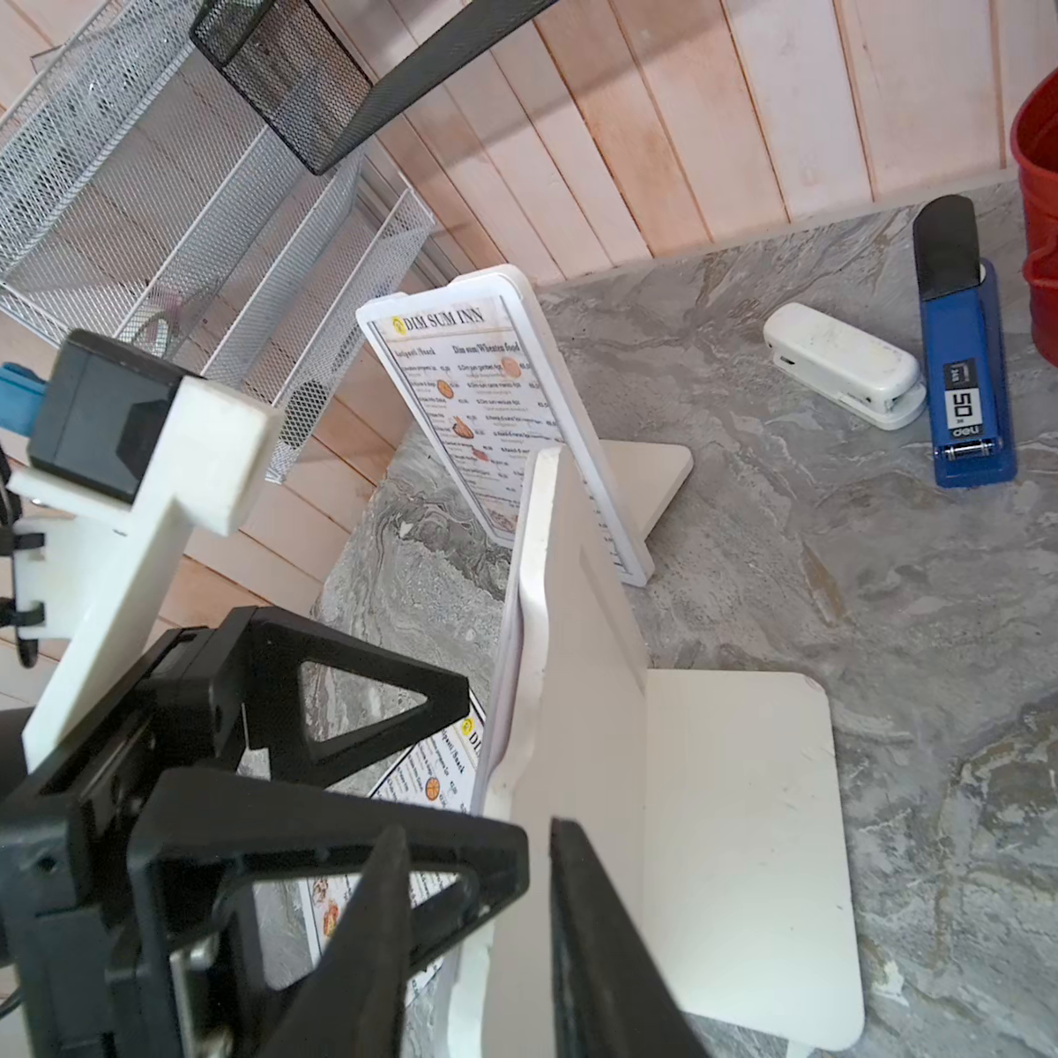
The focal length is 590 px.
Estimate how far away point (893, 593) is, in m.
0.311
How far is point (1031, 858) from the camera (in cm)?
23.5
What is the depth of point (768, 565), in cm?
36.2
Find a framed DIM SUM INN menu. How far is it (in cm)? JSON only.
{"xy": [463, 343], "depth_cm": 35.1}
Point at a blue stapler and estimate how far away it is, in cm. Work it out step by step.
Position in the image: (974, 457)
Endpoints: (950, 196), (977, 485)
Size in pixels = √((977 − 950)² + (485 − 196)²) = 290 px
Physical size ≈ 15.2 cm
Distance = focal length × physical size ÷ size in pixels = 590 × 15.2 ÷ 290 = 30.9 cm
